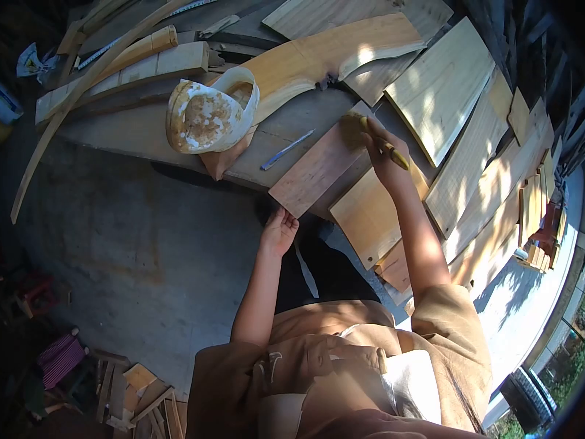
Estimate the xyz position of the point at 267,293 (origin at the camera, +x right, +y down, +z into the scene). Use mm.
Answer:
(-48, 148, 428)

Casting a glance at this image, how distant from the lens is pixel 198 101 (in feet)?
0.676

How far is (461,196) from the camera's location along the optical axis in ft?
1.590

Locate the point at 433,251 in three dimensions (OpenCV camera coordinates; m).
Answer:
(0.234, 0.051, 0.317)

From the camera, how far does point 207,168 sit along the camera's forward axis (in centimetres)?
42.4

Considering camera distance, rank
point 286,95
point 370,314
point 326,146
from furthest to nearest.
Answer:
point 370,314, point 326,146, point 286,95

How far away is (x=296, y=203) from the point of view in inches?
17.85

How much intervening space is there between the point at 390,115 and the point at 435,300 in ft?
1.306

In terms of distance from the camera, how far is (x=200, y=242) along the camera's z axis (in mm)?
1189

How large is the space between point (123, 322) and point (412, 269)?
194.2cm

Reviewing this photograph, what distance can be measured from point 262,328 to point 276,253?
0.159 metres

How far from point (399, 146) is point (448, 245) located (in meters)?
0.439

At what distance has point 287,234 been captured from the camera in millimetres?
498

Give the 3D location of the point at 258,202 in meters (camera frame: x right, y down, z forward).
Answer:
(-0.170, -0.086, 1.132)

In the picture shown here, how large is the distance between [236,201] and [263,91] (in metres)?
0.805

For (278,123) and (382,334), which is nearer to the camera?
(382,334)

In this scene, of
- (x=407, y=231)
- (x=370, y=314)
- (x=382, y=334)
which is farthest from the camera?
(x=370, y=314)

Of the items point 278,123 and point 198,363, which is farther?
point 278,123

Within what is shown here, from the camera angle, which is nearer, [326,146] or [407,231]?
[407,231]

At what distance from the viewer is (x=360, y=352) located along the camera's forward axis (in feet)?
0.678

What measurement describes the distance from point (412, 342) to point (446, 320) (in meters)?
0.054

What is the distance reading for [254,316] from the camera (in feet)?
1.305

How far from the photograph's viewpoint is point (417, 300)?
1.055 ft
